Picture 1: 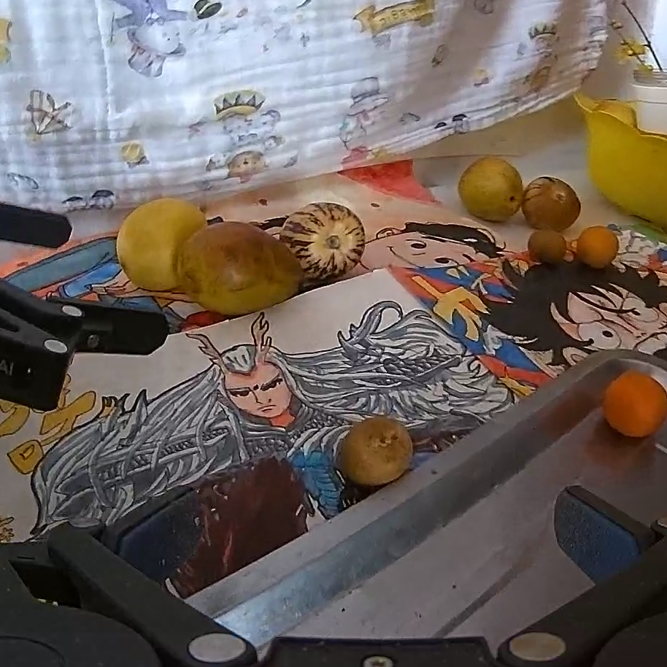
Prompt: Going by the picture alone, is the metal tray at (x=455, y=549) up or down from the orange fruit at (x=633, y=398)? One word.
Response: down

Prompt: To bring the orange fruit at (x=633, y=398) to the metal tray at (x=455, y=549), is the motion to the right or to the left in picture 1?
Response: left

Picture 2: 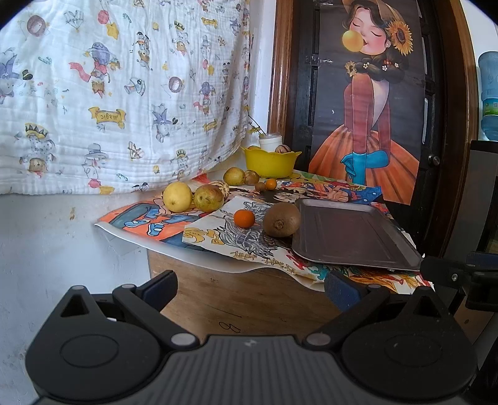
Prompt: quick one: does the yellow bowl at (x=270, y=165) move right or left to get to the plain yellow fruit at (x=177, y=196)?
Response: left

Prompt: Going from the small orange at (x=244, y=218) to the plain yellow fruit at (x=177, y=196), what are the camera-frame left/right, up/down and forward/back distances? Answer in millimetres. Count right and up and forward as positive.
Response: -115, 37, 26

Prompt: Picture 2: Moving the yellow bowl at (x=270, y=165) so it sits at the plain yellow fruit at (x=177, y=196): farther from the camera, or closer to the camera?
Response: closer

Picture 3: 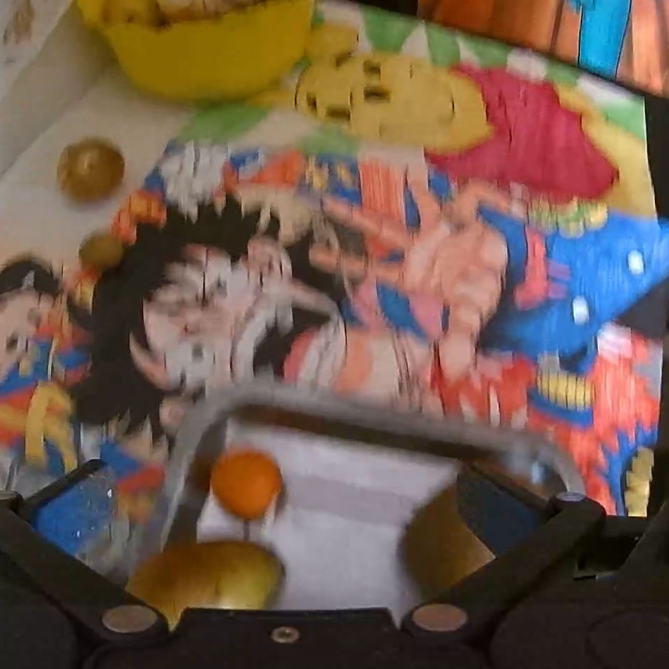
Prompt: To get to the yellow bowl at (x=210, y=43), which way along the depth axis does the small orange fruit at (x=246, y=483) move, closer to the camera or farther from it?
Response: farther

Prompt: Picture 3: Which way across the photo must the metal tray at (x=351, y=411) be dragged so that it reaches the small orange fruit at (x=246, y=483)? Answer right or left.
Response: left

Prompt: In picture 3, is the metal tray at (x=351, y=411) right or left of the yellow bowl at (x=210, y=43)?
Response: right

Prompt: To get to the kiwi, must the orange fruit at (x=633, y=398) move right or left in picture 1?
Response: left

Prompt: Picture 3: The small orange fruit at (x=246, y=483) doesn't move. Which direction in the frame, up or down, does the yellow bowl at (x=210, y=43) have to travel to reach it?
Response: down

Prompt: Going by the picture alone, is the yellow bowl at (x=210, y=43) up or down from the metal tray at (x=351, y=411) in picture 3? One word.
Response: up

